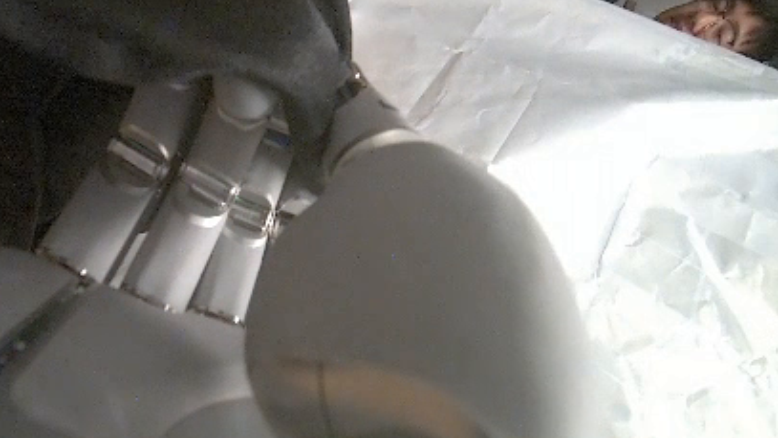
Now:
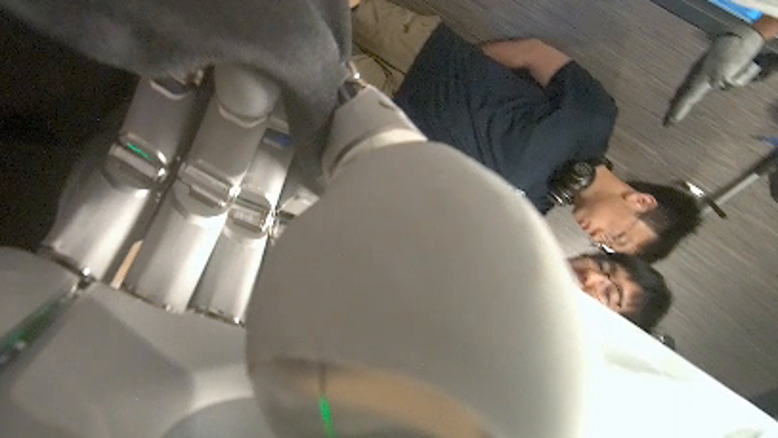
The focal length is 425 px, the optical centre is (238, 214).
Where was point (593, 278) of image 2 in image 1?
[703, 21]
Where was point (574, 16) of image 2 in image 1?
out of view
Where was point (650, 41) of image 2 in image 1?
out of view
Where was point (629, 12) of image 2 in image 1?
out of view
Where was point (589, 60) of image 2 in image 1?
out of view
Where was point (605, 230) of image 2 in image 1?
out of view
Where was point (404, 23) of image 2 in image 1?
out of view
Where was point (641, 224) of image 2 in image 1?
out of view
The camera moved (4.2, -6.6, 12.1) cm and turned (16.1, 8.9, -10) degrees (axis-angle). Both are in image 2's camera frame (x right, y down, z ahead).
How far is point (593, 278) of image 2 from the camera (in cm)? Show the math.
Match in image 1: (703, 21)
Lens distortion: small, but non-square pixels can throw off triangulation
Depth by eye ≈ 94.5 cm
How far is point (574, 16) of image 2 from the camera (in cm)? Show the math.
Match in image 1: out of view, so can't triangulate
Depth by eye ≈ 135.5 cm
